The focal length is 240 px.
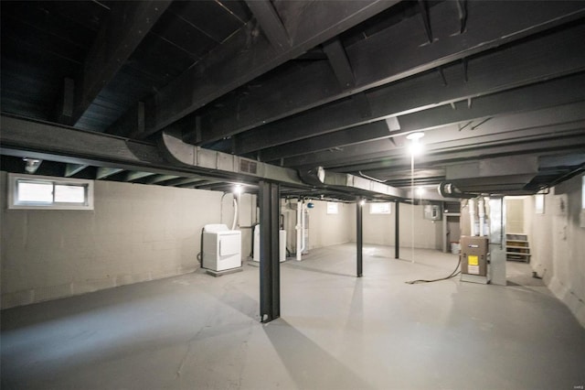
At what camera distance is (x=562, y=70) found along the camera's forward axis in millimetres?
941

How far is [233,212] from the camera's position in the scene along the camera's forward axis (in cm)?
598

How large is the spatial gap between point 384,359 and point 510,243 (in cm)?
668

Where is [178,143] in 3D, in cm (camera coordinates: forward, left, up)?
(192, 93, 42)

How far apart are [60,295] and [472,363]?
5235 millimetres

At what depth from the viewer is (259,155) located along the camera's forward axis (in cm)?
266

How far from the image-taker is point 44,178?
11.0 feet

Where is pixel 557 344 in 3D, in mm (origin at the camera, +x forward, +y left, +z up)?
(2332, -2621, -1480)

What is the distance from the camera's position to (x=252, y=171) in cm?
257

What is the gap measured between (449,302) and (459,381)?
1.94m

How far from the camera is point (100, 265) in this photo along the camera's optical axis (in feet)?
12.8

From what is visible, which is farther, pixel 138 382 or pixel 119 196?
pixel 119 196

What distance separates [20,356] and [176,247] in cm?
283

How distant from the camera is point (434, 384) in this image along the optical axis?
70.2 inches

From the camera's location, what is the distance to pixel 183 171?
2.47 meters

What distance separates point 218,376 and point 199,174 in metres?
1.88

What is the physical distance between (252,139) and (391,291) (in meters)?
3.39

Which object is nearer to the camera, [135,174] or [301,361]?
[301,361]

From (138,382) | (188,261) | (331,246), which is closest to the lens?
(138,382)

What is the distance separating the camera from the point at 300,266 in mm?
5664

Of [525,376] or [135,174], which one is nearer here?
[525,376]

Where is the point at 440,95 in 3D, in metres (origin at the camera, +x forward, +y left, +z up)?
(1.21, -0.76, 0.51)

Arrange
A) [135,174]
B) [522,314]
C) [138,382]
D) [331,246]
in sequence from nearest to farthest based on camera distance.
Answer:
[138,382], [522,314], [135,174], [331,246]
